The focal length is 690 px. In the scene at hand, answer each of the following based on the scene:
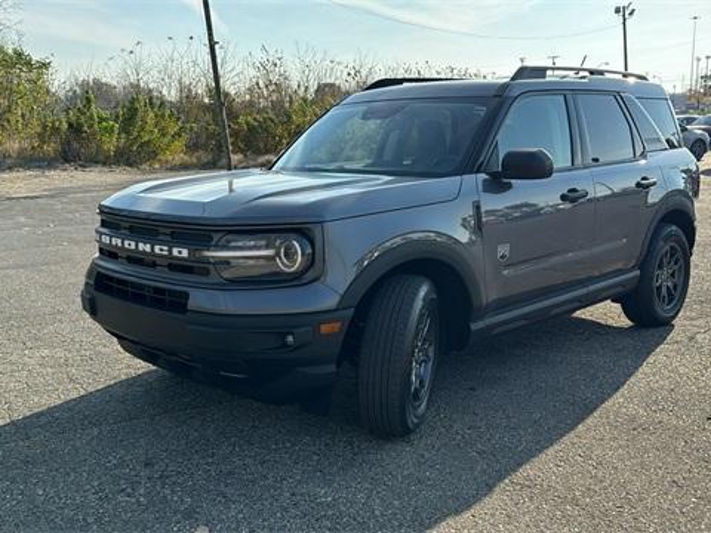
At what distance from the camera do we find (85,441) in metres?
3.50

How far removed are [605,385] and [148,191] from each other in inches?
116

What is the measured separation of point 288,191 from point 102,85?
25.7 meters

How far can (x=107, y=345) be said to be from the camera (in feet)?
16.4

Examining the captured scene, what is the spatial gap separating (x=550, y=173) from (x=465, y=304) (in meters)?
0.84

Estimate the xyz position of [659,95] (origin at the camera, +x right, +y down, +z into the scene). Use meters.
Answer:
(2.56, -1.44, 5.78)

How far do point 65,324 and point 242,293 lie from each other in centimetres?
319

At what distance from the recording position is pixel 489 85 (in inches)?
163

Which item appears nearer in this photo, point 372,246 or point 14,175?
point 372,246

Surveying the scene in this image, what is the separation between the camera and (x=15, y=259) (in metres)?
8.33

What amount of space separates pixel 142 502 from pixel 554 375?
2.68 m

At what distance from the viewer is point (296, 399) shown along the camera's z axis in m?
3.17

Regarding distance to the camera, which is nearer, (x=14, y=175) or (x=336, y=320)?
(x=336, y=320)

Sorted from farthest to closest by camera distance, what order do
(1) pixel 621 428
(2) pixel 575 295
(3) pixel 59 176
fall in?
(3) pixel 59 176
(2) pixel 575 295
(1) pixel 621 428

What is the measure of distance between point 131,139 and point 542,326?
67.1 feet

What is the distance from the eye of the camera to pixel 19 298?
6.44 metres

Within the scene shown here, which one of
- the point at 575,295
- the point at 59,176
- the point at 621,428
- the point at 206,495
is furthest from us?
the point at 59,176

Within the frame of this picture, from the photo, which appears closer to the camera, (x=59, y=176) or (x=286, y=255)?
(x=286, y=255)

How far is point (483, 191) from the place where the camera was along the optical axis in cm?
377

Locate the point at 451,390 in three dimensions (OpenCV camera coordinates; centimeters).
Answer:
(59, 76, 421)

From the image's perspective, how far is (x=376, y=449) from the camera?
3420mm

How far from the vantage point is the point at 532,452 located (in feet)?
11.1

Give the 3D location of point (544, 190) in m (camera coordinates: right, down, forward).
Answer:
(1.13, -0.46, 4.13)
